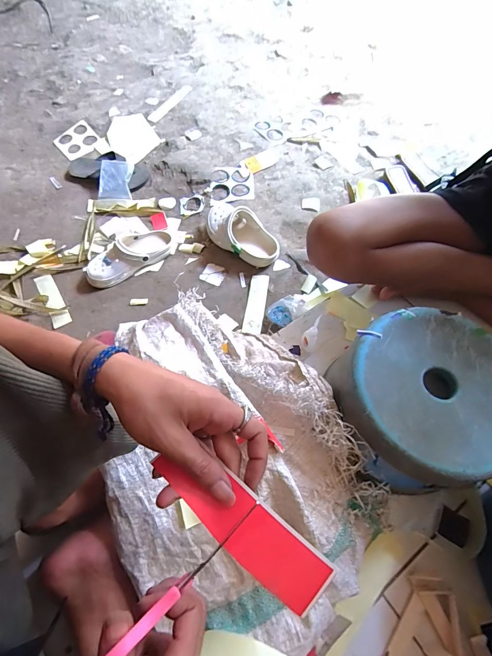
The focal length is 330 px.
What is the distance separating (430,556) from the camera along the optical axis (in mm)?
458

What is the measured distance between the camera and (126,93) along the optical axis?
117.9 cm

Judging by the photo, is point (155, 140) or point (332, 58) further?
point (332, 58)

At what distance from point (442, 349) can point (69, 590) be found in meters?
0.564

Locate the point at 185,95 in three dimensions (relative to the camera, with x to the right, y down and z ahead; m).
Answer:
(-0.216, -0.828, 1.161)

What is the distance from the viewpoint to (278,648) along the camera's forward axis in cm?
36.2

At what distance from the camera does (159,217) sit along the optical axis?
3.238ft

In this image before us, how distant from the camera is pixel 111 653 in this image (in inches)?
7.91

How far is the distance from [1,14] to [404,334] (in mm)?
2119

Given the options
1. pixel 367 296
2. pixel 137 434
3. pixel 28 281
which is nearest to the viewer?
pixel 137 434

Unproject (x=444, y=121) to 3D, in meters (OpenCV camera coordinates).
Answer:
(0.660, -0.686, 1.083)

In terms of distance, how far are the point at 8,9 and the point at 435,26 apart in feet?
6.376

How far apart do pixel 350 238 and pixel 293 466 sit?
0.363 meters

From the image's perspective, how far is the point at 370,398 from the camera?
0.407 meters

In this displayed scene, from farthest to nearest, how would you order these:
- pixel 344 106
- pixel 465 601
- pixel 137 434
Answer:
1. pixel 344 106
2. pixel 465 601
3. pixel 137 434

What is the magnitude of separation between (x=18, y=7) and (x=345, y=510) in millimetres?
2202

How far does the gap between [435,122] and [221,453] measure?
1311mm

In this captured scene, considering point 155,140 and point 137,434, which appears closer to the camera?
point 137,434

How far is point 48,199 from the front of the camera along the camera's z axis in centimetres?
100.3

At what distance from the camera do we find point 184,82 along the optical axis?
1.203 meters

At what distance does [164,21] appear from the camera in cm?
140.0

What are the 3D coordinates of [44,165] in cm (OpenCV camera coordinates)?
(-66.7, -53.7, 107.7)

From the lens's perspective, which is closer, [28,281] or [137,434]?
[137,434]
